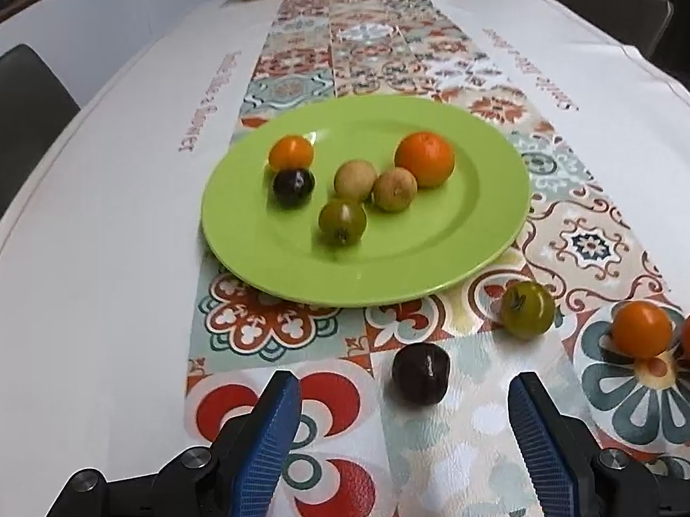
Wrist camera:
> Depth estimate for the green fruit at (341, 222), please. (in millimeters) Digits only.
224
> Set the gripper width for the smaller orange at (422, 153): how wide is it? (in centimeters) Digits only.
3.8
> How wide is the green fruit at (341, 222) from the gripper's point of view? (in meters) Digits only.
0.027
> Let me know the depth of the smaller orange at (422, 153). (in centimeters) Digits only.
25.2
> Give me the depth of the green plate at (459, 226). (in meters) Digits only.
0.243
